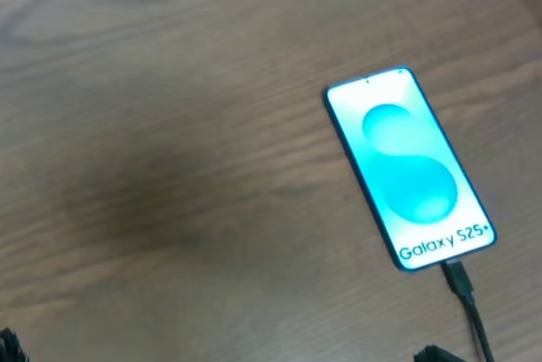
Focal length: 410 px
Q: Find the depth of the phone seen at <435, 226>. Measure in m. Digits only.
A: 0.293
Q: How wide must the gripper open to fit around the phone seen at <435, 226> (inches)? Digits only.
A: 3.0
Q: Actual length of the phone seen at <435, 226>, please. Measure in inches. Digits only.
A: 6.1
